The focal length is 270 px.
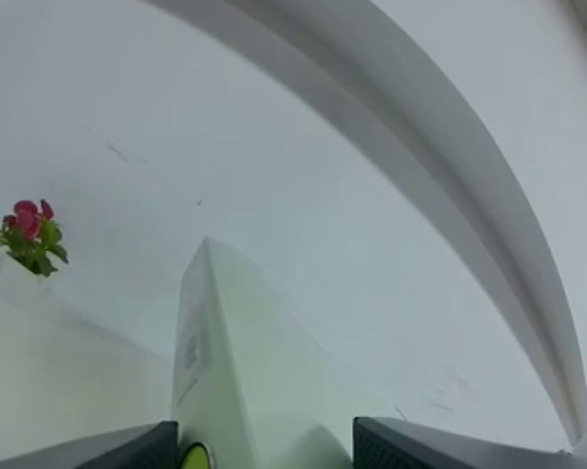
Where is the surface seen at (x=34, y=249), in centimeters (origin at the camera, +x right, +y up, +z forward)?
(-36.5, -0.3, 29.1)

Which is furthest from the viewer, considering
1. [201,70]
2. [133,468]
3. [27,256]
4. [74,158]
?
[201,70]

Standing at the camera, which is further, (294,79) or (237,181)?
(294,79)

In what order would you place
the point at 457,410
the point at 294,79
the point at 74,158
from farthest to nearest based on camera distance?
1. the point at 457,410
2. the point at 294,79
3. the point at 74,158

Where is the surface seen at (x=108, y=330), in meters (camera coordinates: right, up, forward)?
(-0.337, -0.162, 0.403)

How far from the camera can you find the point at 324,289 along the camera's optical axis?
0.561 meters

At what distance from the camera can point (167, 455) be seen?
0.201ft

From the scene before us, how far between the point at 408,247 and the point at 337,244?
20.1 centimetres

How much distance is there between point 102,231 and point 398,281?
64.0 cm

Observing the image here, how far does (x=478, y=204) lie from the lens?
2.353ft

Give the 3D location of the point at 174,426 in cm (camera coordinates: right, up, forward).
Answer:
(-4.0, -6.4, 7.1)

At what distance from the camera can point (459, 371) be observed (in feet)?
2.381

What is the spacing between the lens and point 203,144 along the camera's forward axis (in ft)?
1.599

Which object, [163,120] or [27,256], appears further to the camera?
[163,120]

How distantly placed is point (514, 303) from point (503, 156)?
0.616 metres

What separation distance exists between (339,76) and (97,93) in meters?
0.493

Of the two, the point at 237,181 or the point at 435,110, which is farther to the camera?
the point at 435,110

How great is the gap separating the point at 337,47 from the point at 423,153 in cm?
32.1

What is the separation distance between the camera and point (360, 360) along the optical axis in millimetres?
592

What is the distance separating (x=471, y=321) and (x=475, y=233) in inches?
10.59

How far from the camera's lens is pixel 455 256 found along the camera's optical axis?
703 mm

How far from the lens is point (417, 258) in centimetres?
65.3

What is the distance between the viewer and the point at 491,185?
2.058 feet
